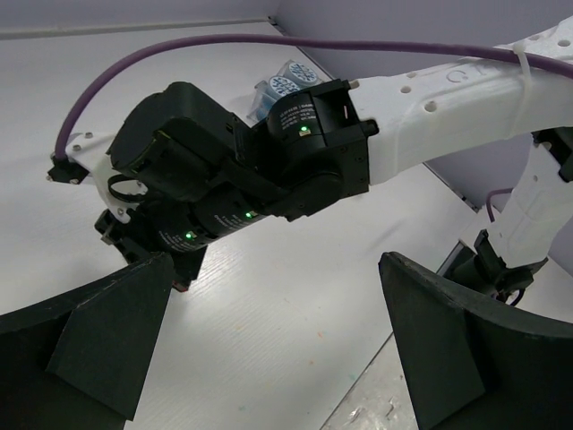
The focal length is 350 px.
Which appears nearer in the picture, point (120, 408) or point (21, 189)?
point (120, 408)

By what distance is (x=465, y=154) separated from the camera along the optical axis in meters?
0.78

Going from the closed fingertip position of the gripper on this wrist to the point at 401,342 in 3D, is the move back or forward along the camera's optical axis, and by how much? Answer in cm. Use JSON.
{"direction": "back", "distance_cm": 2.2}

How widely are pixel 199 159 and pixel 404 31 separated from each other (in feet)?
2.36

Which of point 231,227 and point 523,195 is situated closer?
point 231,227

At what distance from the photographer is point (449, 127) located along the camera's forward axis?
23.4 centimetres

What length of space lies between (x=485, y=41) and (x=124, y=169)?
73.1 centimetres

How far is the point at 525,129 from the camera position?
0.24 metres

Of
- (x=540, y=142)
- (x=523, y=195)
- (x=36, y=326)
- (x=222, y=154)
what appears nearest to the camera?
(x=36, y=326)

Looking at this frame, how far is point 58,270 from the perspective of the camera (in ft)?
1.19

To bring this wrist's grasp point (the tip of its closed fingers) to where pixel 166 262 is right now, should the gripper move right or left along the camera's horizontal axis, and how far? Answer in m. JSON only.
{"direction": "left", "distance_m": 0.045}

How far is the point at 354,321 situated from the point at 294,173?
0.31m

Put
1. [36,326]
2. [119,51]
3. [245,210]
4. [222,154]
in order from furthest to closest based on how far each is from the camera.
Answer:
[119,51] → [245,210] → [222,154] → [36,326]

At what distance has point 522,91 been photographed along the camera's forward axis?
0.728 feet

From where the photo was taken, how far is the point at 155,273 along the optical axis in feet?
0.43

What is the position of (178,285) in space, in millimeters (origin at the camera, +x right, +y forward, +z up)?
(-100, 317, -59)

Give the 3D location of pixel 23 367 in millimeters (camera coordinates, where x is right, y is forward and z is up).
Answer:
(-52, 68, -29)

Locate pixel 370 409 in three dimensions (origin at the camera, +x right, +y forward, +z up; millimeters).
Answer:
(96, 410, -224)

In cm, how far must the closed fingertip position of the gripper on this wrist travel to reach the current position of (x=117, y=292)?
6.5

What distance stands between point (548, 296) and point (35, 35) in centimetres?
101.2

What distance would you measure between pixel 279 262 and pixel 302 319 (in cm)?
8.2

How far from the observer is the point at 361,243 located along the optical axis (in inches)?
22.18

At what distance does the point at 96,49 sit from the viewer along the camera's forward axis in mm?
578

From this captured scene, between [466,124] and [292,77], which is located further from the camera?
[292,77]

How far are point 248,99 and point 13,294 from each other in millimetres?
483

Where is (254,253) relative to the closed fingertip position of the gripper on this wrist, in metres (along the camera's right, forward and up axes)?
(-0.041, 0.322, -0.029)

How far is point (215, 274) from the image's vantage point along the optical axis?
1.418 ft
